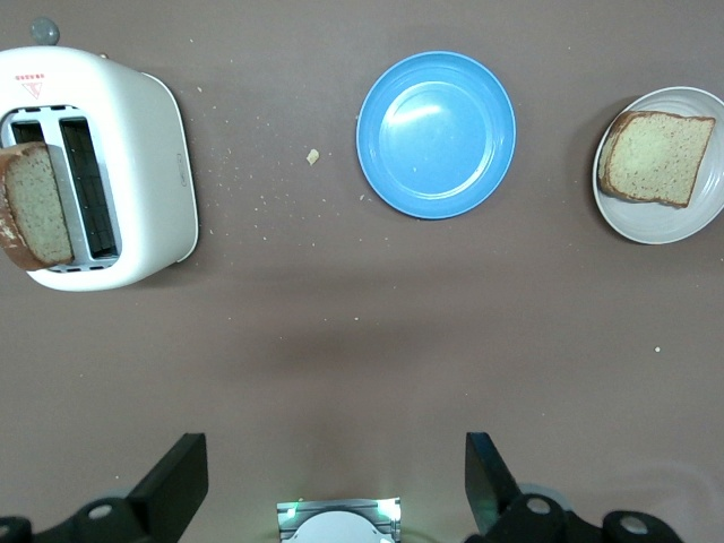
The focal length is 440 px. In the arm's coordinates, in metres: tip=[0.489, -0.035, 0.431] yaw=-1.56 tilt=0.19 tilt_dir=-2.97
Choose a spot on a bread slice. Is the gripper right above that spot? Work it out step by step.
Bread slice: pixel (34, 231)
Where the gripper would land: (347, 233)
Gap right in the picture ≈ -0.262 m
Gap up in the picture ≈ 0.047 m
Picture right, in the arm's axes = (cos(yaw), sin(yaw)) = (cos(-1.56), sin(-1.56)) = (0.011, -1.000)
Picture up, in the arm's axes = (-sin(yaw), cos(yaw)) = (1.000, 0.011)
Move = gap right × picture right + gap up × picture up = -0.262 × (0.011, -1.000) + 0.047 × (1.000, 0.011) = (0.044, 0.263) m
Goal = tip + move = (0.489, -0.035) + (0.044, 0.263) = (0.533, 0.228) m
Distance to move = √(0.044² + 0.263²) = 0.267 m
Lined up (within 0.02 m)? 0.267 ≥ 0.02, so no
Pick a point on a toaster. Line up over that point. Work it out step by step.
Toaster: pixel (106, 118)
Where the gripper would land: (347, 233)
Gap right in the picture ≈ -0.211 m
Gap up in the picture ≈ 0.139 m
Picture right, in the arm's axes = (cos(yaw), sin(yaw)) = (cos(-1.56), sin(-1.56)) = (0.011, -1.000)
Picture up, in the arm's axes = (-sin(yaw), cos(yaw)) = (1.000, 0.011)
Move = gap right × picture right + gap up × picture up = -0.211 × (0.011, -1.000) + 0.139 × (1.000, 0.011) = (0.137, 0.213) m
Goal = tip + move = (0.489, -0.035) + (0.137, 0.213) = (0.626, 0.178) m
Distance to move = √(0.137² + 0.213²) = 0.253 m
Lined up to begin with (within 0.02 m)? 0.253 ≥ 0.02, so no
